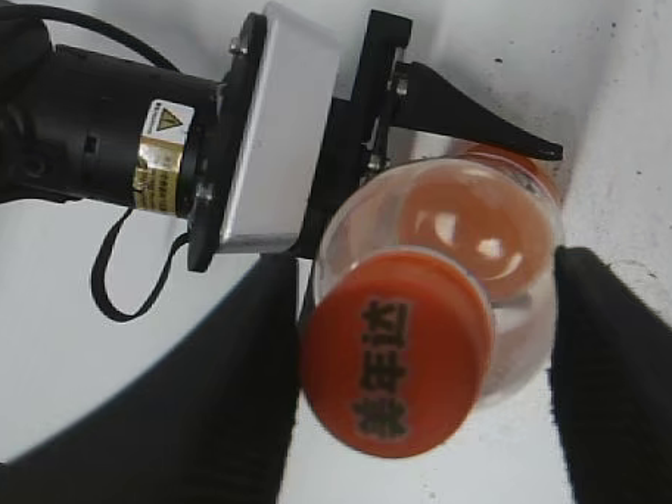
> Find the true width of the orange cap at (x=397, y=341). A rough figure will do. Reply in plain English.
About 3 cm.
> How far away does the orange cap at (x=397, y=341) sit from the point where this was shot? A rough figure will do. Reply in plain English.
11 cm from the camera.
